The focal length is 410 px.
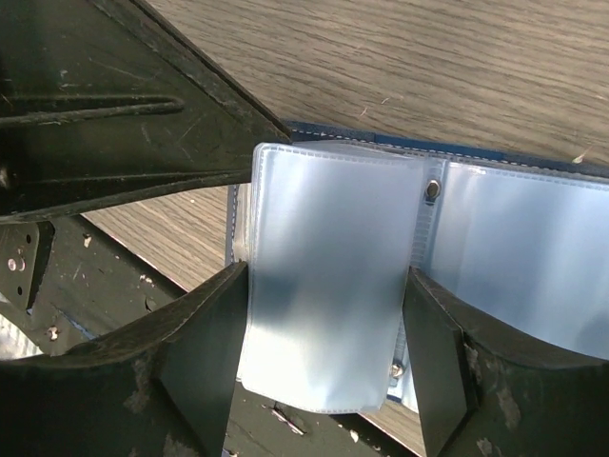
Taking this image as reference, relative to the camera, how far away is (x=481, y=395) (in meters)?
0.070

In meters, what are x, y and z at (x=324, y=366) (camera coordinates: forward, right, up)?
(0.140, 0.007, -0.047)

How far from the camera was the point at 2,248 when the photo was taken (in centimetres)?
29.9

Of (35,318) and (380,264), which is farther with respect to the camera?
(35,318)

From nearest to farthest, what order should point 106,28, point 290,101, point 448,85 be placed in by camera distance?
point 106,28 → point 448,85 → point 290,101

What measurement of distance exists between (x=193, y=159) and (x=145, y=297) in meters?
0.145

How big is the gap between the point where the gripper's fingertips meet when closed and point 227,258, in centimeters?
7.0

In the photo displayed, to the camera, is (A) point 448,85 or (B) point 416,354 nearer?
(B) point 416,354

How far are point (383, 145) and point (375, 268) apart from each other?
52 mm

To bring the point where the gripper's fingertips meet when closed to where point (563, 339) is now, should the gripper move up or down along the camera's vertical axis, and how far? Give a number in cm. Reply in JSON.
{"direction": "down", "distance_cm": 1.8}

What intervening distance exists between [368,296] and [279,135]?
5.9 centimetres

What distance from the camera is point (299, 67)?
0.571 ft

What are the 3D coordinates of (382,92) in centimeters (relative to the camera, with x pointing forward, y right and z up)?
(15.6, 3.0, 5.2)

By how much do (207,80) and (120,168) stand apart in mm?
33

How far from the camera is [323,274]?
0.133 m

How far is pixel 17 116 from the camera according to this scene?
0.099 metres

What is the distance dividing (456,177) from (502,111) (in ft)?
0.094

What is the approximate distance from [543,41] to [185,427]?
15.0 centimetres

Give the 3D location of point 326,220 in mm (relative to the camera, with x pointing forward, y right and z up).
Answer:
(128, 7, 3)

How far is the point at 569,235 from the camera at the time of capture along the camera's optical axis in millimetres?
120

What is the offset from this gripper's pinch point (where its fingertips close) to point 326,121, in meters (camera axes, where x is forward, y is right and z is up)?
(0.020, 0.003, 0.062)

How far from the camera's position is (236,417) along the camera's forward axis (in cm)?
21.1

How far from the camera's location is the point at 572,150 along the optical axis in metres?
0.126

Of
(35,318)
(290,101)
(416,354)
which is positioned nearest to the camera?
(416,354)

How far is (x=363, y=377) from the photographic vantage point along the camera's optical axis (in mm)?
143

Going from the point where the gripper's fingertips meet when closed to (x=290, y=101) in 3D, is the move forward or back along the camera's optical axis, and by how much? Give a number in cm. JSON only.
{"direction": "forward", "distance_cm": 2.8}

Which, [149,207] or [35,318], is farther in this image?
[35,318]
